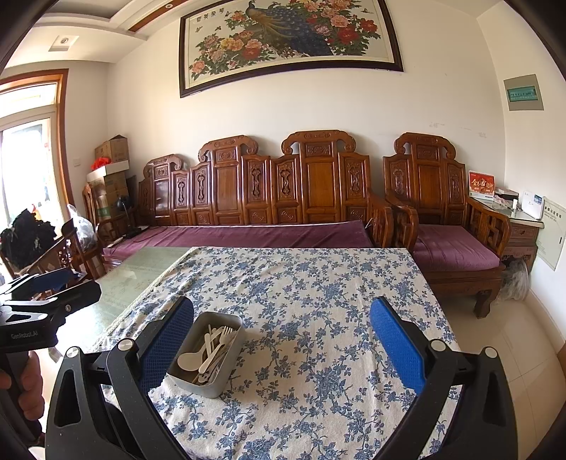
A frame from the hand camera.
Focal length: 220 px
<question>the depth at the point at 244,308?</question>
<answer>about 59.6 centimetres</answer>
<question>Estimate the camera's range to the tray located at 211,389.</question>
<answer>about 32.0 centimetres</answer>
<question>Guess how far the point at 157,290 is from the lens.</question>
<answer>about 69.2 centimetres</answer>
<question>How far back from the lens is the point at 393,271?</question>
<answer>about 68.6 centimetres</answer>
